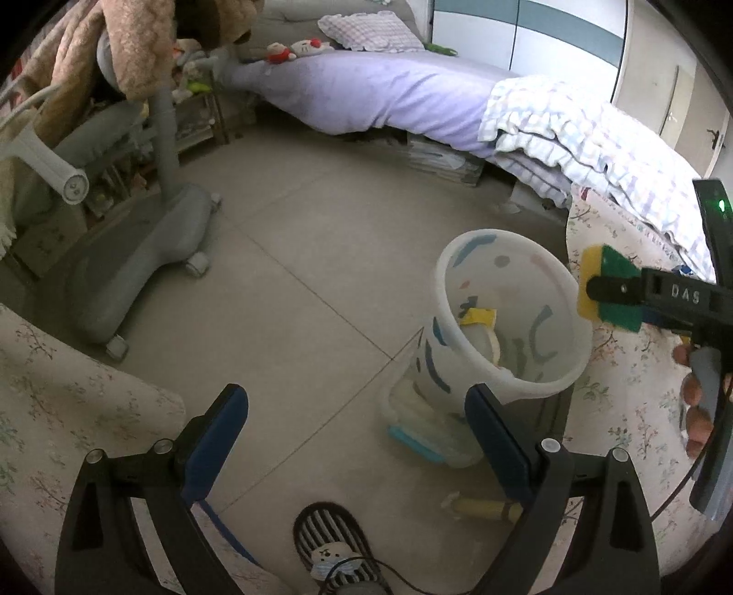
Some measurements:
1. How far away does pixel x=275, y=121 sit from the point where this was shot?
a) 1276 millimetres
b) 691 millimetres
a
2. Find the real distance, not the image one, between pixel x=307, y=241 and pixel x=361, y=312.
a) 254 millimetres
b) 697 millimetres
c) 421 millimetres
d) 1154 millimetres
a
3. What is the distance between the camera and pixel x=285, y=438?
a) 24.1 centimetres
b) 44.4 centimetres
b
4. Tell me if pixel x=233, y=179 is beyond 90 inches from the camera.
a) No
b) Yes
a
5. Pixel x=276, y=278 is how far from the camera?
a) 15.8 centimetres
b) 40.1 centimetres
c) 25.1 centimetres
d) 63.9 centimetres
d
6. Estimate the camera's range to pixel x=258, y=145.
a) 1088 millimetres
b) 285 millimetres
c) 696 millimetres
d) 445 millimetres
a
